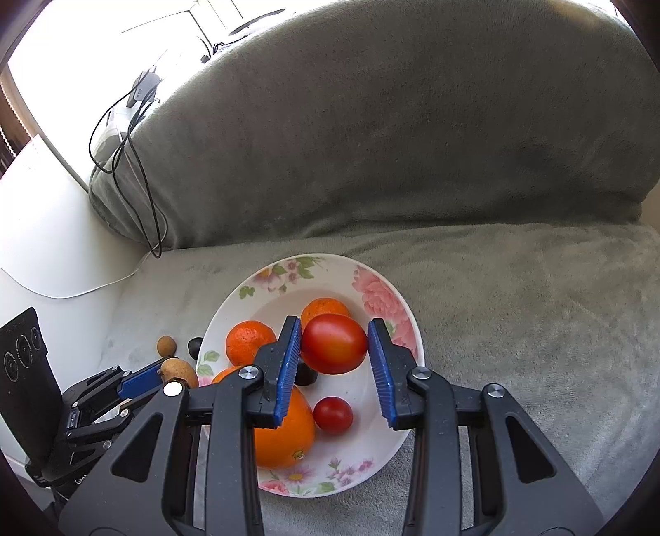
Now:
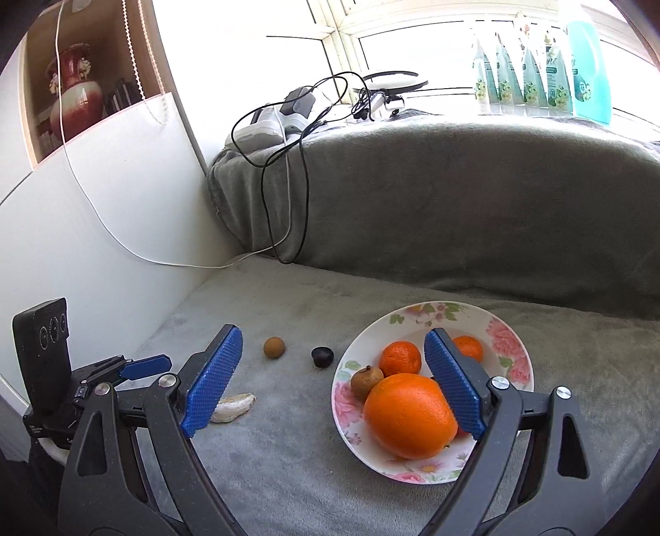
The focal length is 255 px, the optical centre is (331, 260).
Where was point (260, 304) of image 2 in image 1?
[157, 304]
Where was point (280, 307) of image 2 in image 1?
[170, 302]
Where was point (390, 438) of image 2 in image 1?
hidden
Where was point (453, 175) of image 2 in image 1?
[259, 101]
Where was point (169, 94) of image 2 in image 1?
[37, 136]
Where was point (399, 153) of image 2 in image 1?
[197, 105]
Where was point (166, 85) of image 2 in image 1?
[32, 129]
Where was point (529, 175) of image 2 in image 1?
[356, 59]
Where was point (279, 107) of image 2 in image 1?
[125, 101]
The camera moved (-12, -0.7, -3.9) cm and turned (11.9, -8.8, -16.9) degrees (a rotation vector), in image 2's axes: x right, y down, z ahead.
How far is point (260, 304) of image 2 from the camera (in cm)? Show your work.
Same point in image 1: (157, 304)
Lens distortion: too large to triangulate
Depth by eye ≈ 37.6 cm
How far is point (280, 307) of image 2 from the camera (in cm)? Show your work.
Same point in image 1: (170, 302)
Lens distortion: too large to triangulate
Depth by eye ≈ 35.7 cm
